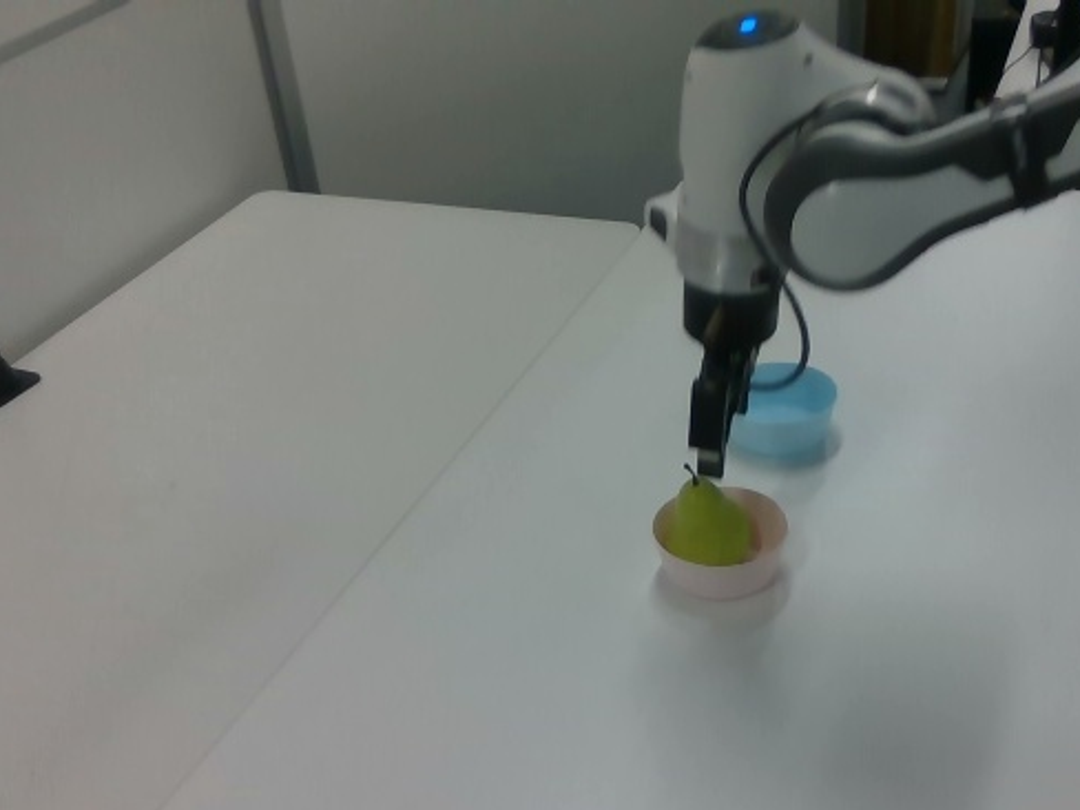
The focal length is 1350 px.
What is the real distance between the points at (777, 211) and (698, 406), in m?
0.202
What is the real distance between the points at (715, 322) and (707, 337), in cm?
1.6
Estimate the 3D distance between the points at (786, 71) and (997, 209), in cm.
17.2
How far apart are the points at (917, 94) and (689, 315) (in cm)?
22.9
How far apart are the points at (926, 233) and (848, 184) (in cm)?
5.9
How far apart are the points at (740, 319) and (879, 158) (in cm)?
20.9
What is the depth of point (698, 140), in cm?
92.2
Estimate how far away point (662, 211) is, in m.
1.022
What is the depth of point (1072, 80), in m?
0.792
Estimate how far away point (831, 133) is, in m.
0.857
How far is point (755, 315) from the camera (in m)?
1.011
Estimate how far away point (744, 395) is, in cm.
114.9
